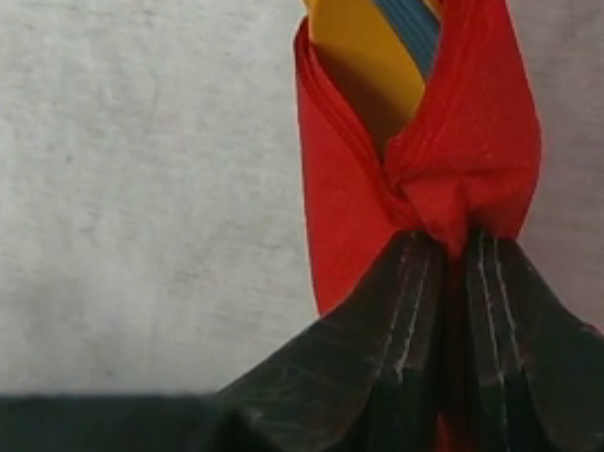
Query: How far back from the lens is the spot at pixel <470, 92> in centimeters? Round it.
Result: It's 13 cm away.
Query: Estimate the distance between the camera and the spot at pixel <83, 213>. Give it in centimeters. Round it.
Result: The camera is 28 cm from the spot at pixel <83, 213>.
Query: Judge whether the spot at pixel <506, 36> lies more than 30 cm away from the camera.
Result: No.
Query: In this picture, how far from the camera is the spot at pixel <278, 249> in centimeters? Round it.
Result: 24 cm from the camera.
Query: Estimate the real-world distance between the spot at pixel <470, 92> and the spot at pixel <83, 213>. Give it in centimeters. Round it.
Result: They're about 18 cm apart.
